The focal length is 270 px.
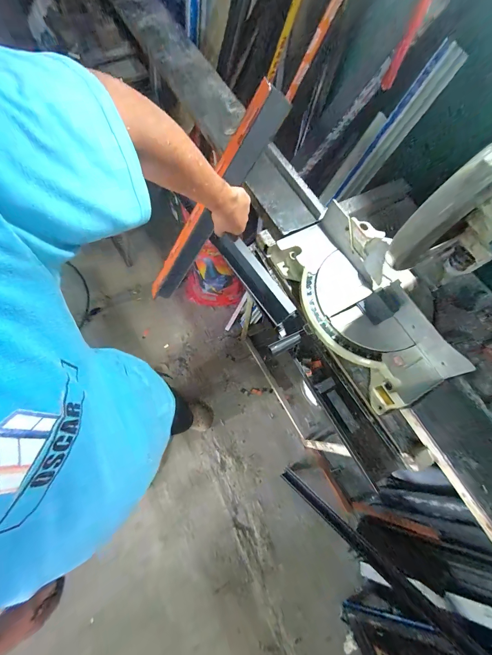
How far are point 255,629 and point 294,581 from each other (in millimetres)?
227

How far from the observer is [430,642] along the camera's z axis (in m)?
0.922

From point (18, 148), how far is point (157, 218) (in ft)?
4.301

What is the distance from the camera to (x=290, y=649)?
1084 mm

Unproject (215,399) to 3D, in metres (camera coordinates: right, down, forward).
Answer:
(-0.159, 0.373, 1.378)

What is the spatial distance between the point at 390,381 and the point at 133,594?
1.410m

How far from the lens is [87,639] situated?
107.0 cm

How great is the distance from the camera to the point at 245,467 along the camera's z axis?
1284mm

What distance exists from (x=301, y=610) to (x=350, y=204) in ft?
5.286

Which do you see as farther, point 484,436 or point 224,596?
point 224,596

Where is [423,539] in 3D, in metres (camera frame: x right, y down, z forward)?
(0.675, 0.807, 1.018)

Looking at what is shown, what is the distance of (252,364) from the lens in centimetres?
141.1

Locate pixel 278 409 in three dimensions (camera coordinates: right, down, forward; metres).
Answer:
(0.162, 0.414, 1.353)

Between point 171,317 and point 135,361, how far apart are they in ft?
3.397

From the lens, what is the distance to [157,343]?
1.478 m

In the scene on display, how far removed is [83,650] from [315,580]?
0.973 metres

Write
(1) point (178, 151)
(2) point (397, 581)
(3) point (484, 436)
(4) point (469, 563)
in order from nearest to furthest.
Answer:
(1) point (178, 151) < (3) point (484, 436) < (4) point (469, 563) < (2) point (397, 581)

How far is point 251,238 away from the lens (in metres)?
0.711

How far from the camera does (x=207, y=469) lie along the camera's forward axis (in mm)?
1257

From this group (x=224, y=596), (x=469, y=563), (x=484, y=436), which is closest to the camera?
(x=484, y=436)

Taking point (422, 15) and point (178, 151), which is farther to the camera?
point (422, 15)

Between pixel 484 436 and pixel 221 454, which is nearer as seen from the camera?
pixel 484 436

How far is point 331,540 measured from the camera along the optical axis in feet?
3.955
